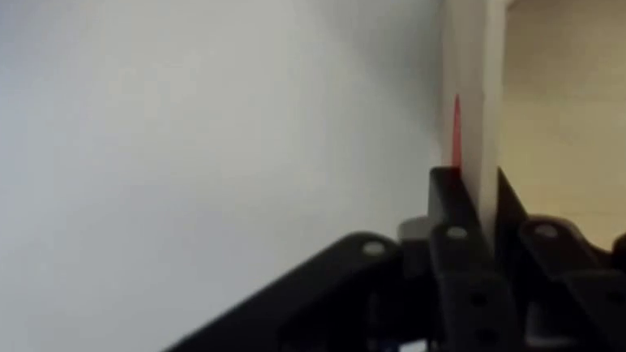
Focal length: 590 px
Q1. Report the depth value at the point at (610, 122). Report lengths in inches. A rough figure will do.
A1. The camera is 8 in from the point at (610, 122).

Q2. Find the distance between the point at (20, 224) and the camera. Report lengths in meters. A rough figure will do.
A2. 0.20 m, roughly.

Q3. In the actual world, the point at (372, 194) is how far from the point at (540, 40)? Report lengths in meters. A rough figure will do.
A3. approx 0.07 m

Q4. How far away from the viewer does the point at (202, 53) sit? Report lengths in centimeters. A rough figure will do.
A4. About 18 cm.

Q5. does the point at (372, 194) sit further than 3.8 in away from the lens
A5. Yep

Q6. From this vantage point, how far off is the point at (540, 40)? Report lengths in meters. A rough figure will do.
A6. Depth: 0.19 m.

